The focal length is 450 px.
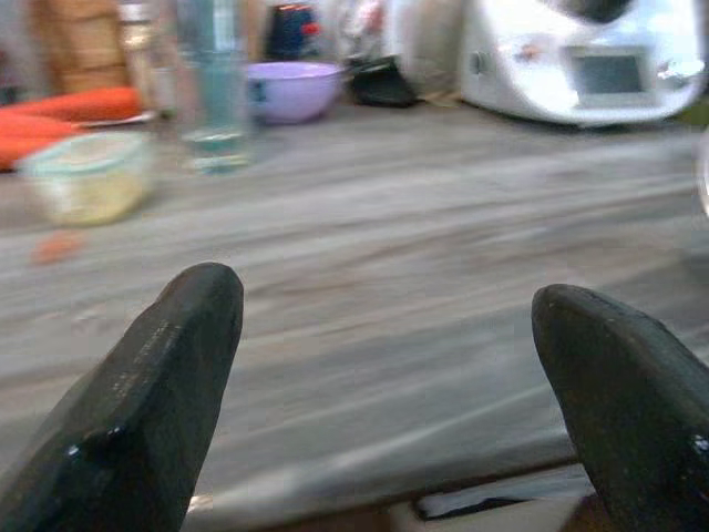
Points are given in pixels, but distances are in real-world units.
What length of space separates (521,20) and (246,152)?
0.37m

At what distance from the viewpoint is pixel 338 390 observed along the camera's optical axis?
0.18 meters

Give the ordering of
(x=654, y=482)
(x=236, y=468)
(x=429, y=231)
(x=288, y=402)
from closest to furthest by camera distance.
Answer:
(x=654, y=482)
(x=236, y=468)
(x=288, y=402)
(x=429, y=231)

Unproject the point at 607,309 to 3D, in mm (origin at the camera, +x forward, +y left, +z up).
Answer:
(82, -45, -8)

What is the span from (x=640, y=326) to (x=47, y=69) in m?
0.71

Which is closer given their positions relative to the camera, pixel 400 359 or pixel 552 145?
pixel 400 359

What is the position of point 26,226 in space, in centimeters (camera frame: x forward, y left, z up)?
(30.9, 23.2, 2.7)

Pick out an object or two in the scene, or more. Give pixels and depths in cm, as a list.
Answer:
- counter (366, 278): 25.0 cm

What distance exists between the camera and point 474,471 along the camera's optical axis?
0.15 m

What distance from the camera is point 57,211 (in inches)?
11.90

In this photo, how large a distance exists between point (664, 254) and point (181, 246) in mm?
300

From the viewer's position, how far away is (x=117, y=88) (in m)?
0.57

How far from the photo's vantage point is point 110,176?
29.8 centimetres

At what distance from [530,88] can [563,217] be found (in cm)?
27.8

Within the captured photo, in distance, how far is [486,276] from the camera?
0.827 ft

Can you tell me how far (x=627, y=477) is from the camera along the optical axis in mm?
69

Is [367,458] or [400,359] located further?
[400,359]

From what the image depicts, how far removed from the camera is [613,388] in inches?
2.89
